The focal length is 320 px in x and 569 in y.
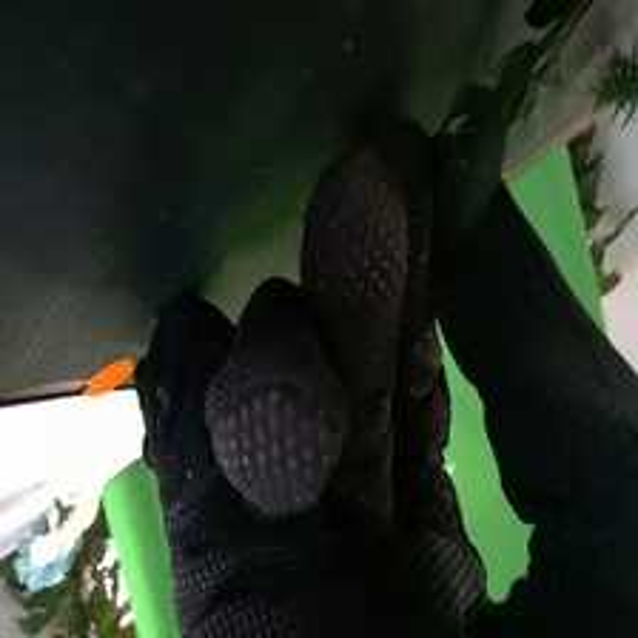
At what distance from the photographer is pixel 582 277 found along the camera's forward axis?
127.7 centimetres

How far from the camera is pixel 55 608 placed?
226.8 cm

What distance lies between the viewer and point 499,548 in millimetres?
1318

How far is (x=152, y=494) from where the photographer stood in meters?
1.242

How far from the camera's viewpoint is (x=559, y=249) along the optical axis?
1.278m

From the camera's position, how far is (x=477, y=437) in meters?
1.331

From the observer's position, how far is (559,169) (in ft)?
4.269

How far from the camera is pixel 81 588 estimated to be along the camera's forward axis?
2321mm

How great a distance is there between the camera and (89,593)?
91.90 inches
